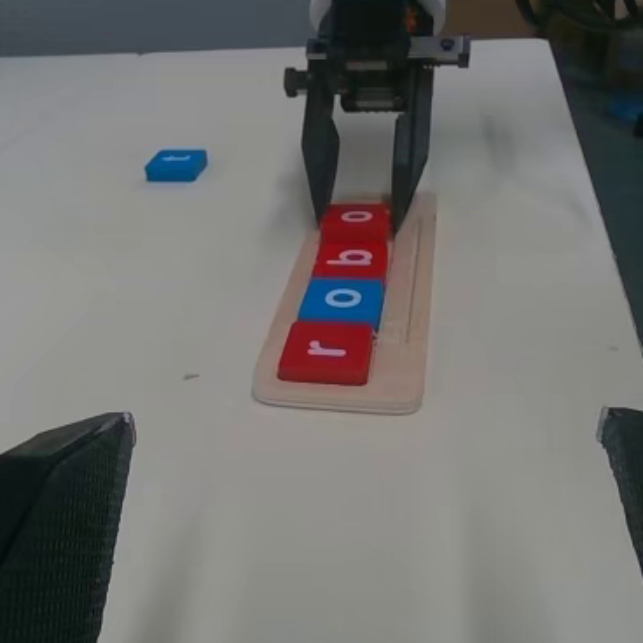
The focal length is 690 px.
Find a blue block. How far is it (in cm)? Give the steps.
Pixel: (175, 163)
Edges: (145, 165), (207, 165)
Span in pixels = 207 - 145 = 62 px
True span ~ 3.8 cm
Depth = focal length * true span / span in pixels = 690 * 3.8 / 62 = 42.3 cm
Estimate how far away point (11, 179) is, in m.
0.445
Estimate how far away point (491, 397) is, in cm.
24.6
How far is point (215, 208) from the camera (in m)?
0.385
